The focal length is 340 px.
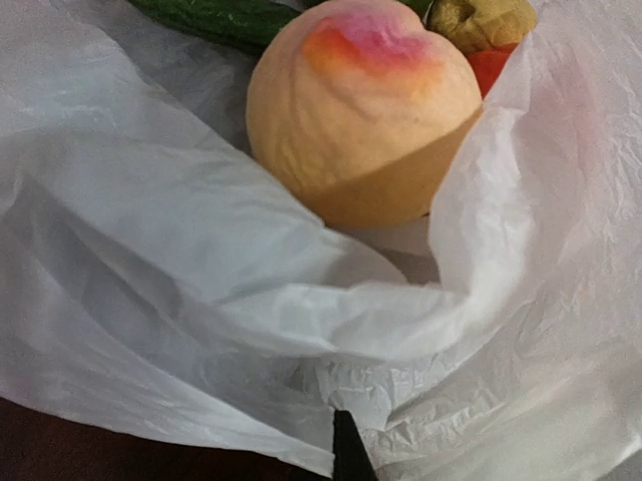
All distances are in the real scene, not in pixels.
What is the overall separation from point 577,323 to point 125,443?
0.701 ft

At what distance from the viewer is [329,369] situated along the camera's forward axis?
0.104 metres

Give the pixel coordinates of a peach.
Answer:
(361, 111)

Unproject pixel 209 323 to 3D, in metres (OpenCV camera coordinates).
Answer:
(-0.036, 0.022, 0.095)

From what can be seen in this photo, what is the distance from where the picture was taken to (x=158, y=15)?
0.117 metres

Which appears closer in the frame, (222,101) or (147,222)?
(147,222)

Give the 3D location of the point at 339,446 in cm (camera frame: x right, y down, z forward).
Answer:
(0.2, 4.7, 7.2)

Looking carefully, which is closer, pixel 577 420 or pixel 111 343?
pixel 111 343

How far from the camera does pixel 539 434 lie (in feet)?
0.442

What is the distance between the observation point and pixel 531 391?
0.132 metres

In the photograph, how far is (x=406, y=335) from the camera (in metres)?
0.099

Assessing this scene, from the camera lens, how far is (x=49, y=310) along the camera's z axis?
0.083 meters

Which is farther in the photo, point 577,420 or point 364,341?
point 577,420

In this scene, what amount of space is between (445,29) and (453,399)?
0.583 feet

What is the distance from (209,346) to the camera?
97mm

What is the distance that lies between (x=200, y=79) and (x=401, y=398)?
0.482 feet

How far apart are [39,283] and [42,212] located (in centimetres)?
2.5

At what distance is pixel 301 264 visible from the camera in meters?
0.100
